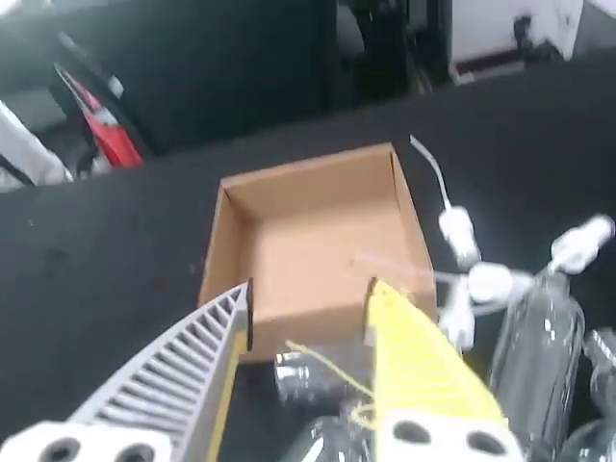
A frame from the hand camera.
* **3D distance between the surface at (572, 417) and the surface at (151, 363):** 26.7 centimeters.
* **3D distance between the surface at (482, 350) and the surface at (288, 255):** 21.9 centimeters.
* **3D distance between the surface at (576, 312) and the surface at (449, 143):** 27.8 centimeters.
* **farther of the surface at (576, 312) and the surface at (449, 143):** The surface at (449, 143).
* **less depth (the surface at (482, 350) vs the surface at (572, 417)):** The surface at (572, 417).
